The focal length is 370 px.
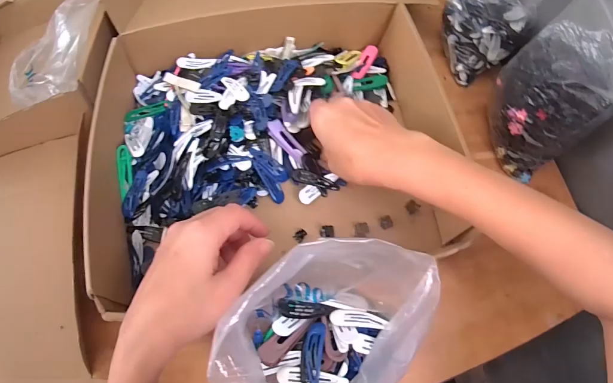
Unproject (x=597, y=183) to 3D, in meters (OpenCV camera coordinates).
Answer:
(0.322, -0.009, 0.320)

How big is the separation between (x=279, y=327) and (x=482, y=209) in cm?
15.7

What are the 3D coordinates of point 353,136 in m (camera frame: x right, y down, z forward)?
(0.035, -0.041, 0.272)

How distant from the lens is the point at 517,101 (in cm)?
31.7

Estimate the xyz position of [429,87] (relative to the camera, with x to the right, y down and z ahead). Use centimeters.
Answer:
(11.2, -9.9, 32.2)

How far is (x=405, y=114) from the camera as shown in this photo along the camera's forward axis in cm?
38.5

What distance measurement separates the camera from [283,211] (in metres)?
0.346

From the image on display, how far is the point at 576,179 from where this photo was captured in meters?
0.358

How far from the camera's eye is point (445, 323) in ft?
1.005

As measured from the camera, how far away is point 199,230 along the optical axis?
0.236 meters

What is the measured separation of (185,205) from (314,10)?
0.262 meters

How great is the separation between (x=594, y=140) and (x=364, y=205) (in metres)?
0.271

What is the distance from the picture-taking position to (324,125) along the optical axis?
297mm

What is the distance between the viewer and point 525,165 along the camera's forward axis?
353 millimetres

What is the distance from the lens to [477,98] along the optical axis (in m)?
0.408
